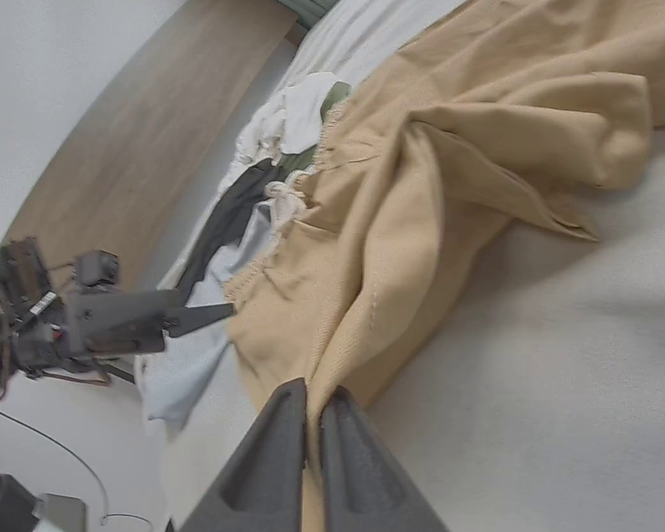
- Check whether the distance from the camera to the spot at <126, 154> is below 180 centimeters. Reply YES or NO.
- YES.
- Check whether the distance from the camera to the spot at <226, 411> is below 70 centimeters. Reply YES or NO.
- YES.
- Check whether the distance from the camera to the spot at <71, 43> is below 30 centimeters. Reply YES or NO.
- NO.
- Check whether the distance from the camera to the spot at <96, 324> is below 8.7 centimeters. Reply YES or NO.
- NO.
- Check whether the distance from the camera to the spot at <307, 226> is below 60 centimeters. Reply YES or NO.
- YES.
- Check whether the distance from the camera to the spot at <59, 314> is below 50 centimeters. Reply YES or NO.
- YES.
